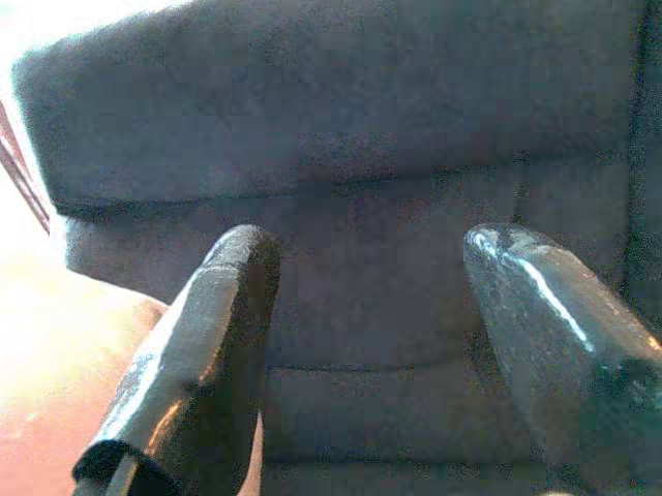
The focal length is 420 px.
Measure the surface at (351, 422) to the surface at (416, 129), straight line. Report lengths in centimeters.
29.8 cm.
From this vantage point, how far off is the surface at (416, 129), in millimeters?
359 mm.
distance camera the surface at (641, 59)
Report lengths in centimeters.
32.1 cm.
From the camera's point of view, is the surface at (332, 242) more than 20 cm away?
Yes.
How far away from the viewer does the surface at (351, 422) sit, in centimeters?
43.6 cm.
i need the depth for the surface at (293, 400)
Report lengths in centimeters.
45.0 cm.
